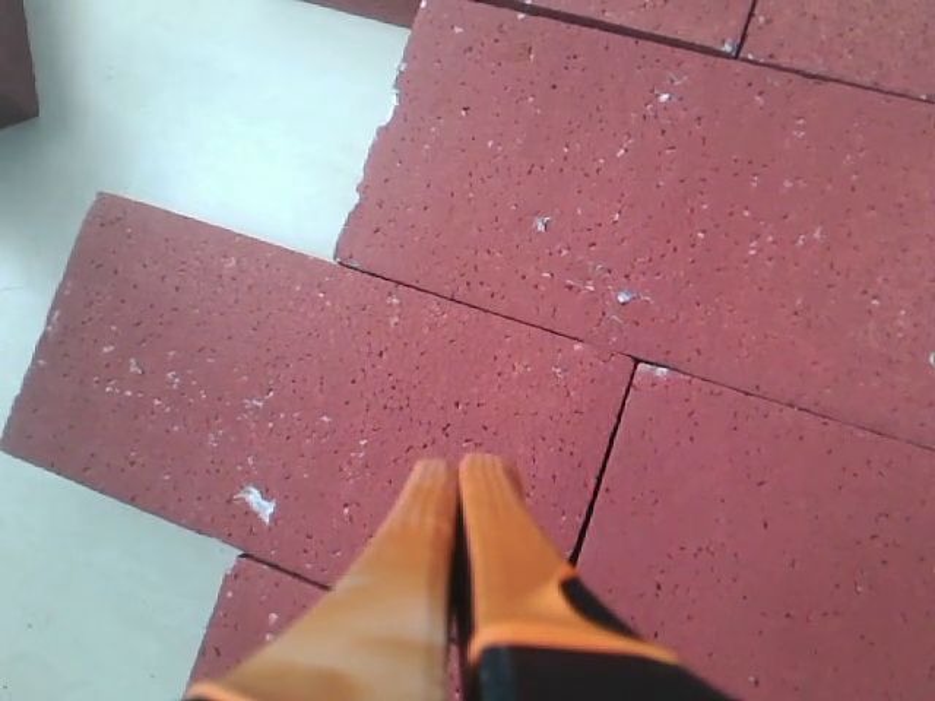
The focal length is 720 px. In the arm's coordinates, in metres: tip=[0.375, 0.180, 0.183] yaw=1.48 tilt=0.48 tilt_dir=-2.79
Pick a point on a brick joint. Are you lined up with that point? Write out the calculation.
Brick joint: pixel (609, 449)
Going straight down, the gripper lands at: (545, 436)
Error right in the picture ≈ 0.023 m
Error up in the picture ≈ -0.004 m
Picture right, in the arm's axes = (cos(yaw), sin(yaw)) = (cos(1.48), sin(1.48)) = (0.091, 0.996)
Picture up, in the arm's axes = (-sin(yaw), cos(yaw)) = (-0.996, 0.091)
Move = error right × picture right + error up × picture up = 0.023 × (0.091, 0.996) + (-0.004) × (-0.996, 0.091) = (0.006, 0.023) m
Target = tip + move = (0.375, 0.180) + (0.006, 0.023) = (0.381, 0.203) m
Distance to move = √(0.006² + 0.023²) = 0.024 m
Lined up (within 0.02 m)? 0.024 ≥ 0.02, so no
